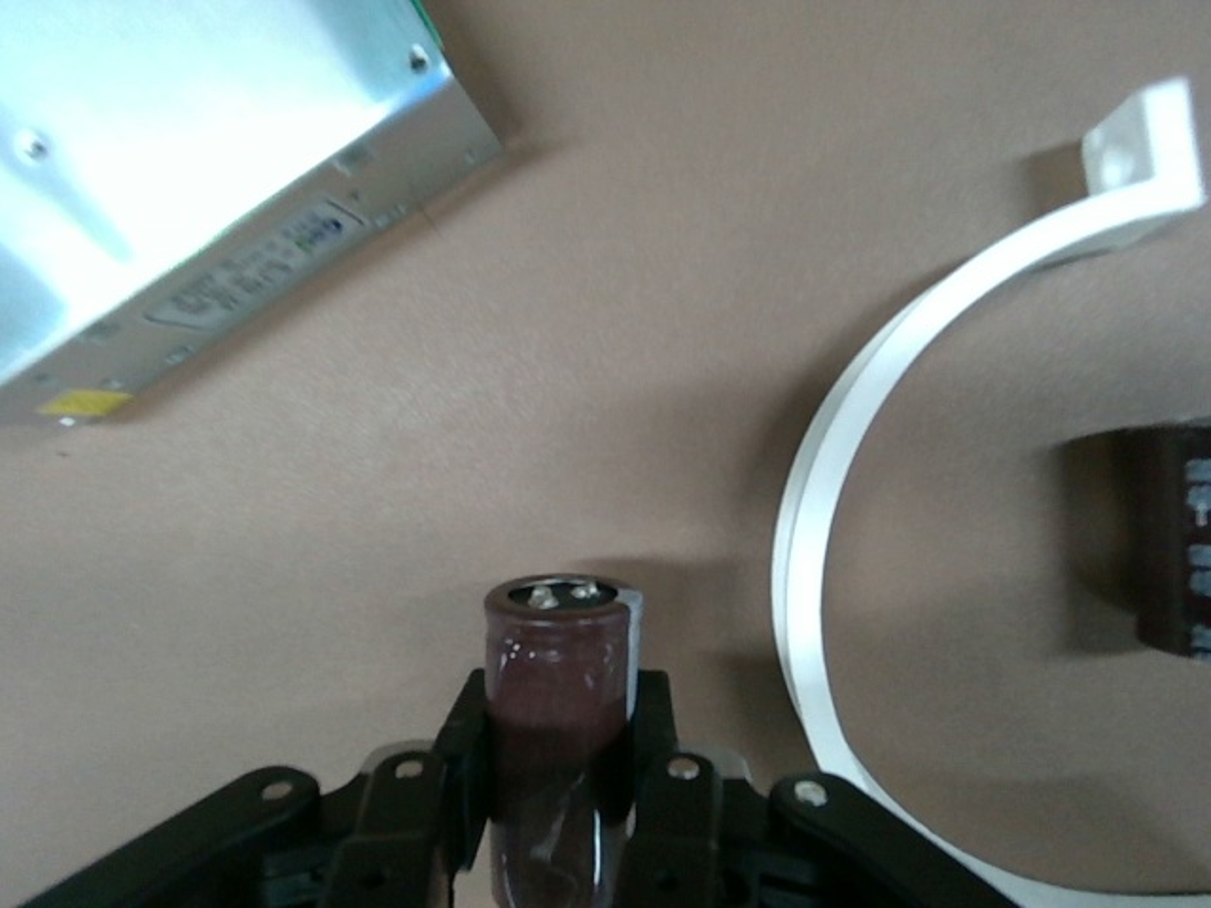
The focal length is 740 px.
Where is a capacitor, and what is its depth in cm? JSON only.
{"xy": [561, 672], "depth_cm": 12.7}
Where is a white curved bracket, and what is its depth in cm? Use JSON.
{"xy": [1141, 156], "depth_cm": 13.9}
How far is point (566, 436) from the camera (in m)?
0.175
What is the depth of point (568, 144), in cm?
17.2
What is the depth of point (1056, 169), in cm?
16.1
